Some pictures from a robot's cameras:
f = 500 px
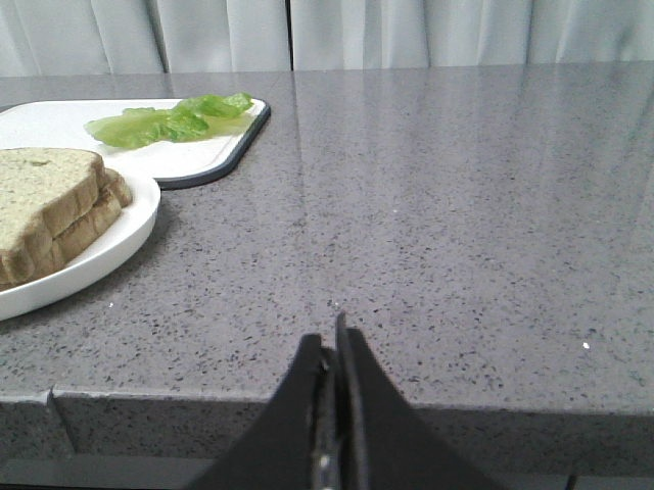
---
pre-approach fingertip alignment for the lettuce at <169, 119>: 150 millimetres to the left and 5 millimetres up
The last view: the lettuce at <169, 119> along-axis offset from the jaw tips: 379 millimetres
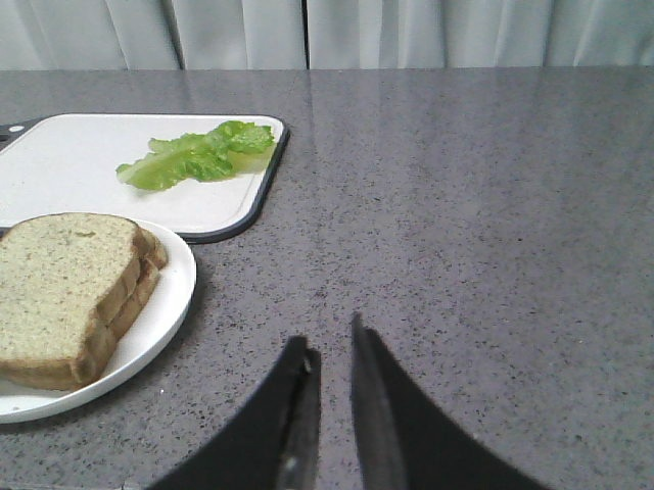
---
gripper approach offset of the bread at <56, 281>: 190 millimetres
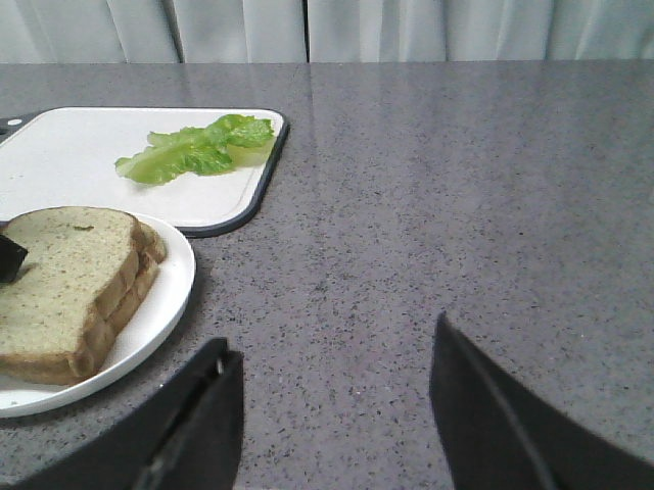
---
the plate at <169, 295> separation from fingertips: 252 millimetres
